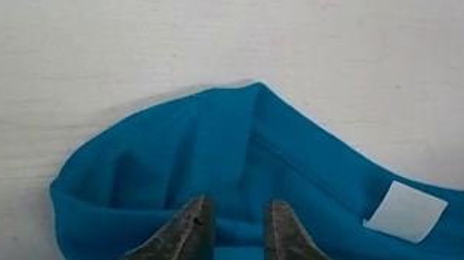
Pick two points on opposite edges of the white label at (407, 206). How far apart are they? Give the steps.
Real size ~ 2.0 cm
Edges: (396, 236), (414, 190)
Size in the image = sqrt((414 - 396)**2 + (236 - 190)**2) = 49 px
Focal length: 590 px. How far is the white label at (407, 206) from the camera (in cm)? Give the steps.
Depth = focal length * real size / size in the image = 590 * 2.0 / 49 = 24.1 cm
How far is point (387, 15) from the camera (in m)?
0.254
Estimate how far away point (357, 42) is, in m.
0.247
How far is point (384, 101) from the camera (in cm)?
24.8
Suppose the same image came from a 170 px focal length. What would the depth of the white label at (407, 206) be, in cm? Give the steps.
Depth = focal length * real size / size in the image = 170 * 2.0 / 49 = 6.9 cm
